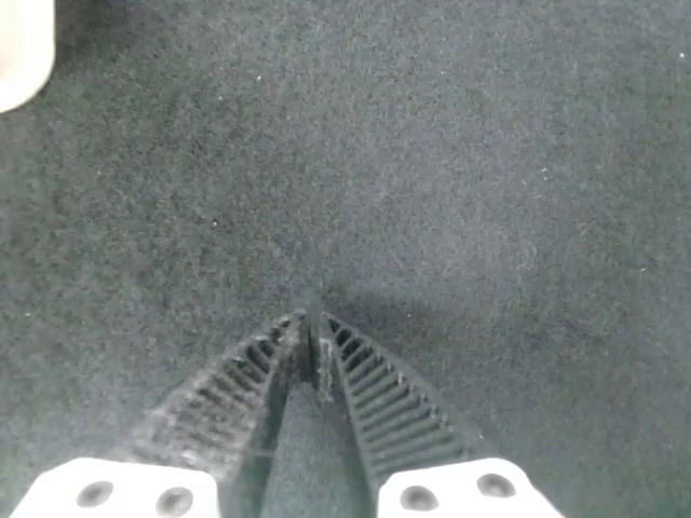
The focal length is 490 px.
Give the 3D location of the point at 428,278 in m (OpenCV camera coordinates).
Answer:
(0.028, 0.009, 0.156)

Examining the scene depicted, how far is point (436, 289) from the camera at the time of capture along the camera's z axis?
15.6 cm

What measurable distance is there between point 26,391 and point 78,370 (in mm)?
17

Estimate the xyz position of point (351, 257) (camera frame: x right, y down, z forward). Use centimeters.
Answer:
(0.4, 0.2, 15.6)

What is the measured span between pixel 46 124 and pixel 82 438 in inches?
3.88

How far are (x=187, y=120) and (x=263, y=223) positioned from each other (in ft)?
0.136

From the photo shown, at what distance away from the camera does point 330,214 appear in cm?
15.7

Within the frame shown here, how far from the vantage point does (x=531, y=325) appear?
155 millimetres

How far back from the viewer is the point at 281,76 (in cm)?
15.9

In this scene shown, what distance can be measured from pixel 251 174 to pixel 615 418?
138 millimetres

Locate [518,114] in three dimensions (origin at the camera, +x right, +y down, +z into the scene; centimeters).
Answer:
(5.9, -4.5, 16.1)

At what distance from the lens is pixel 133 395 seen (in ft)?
0.495

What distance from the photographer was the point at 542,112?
0.161 m

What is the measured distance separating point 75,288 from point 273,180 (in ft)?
0.229

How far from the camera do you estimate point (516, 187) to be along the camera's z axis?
0.159 metres

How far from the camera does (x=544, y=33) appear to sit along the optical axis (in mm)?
165

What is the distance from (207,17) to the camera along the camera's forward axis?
16.0 centimetres

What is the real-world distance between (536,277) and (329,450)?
0.276 feet
